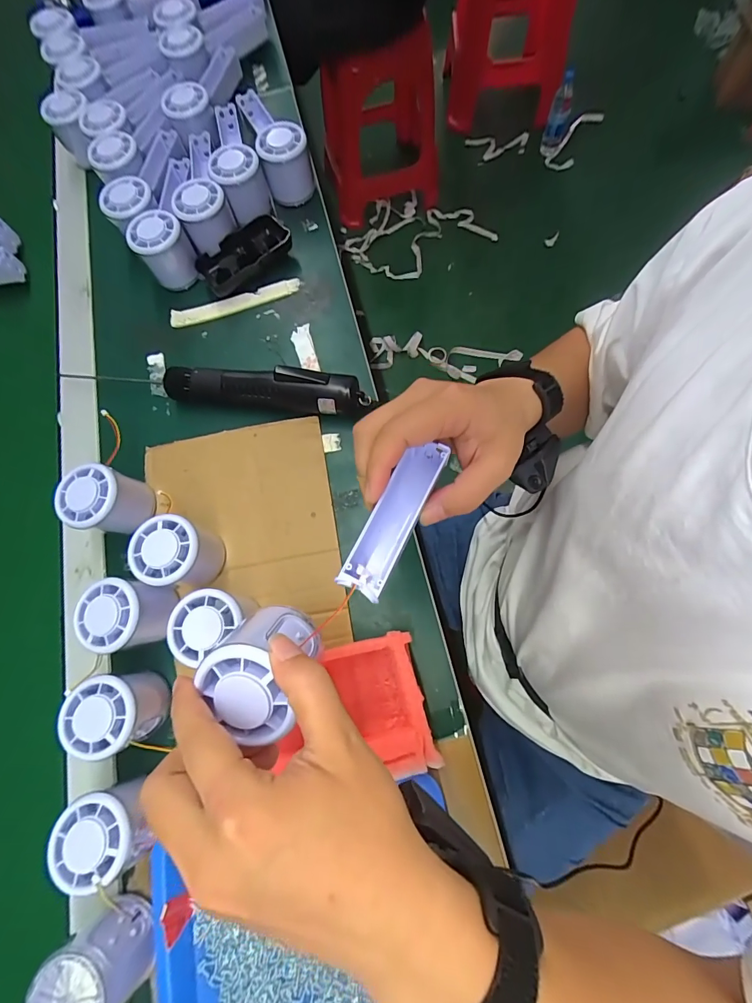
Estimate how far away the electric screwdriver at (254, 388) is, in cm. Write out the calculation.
Opposite edges: (162, 377), (371, 400)
Real size parallel to the image plane ≈ 20.8 cm
Size in pixels = √((371 − 162)² + (400 − 377)²) = 210 px
Focal length ≈ 410 px
Depth = focal length × real size ÷ size in pixels = 410 × 20.8 ÷ 210 = 40.6 cm
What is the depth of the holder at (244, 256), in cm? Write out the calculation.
Opposite edges: (206, 283), (287, 227)
Real size parallel to the image plane ≈ 11.0 cm
Size in pixels = √((287 − 206)² + (283 − 227)²) = 98 px
Depth = focal length × real size ÷ size in pixels = 410 × 11.0 ÷ 98 = 46.0 cm
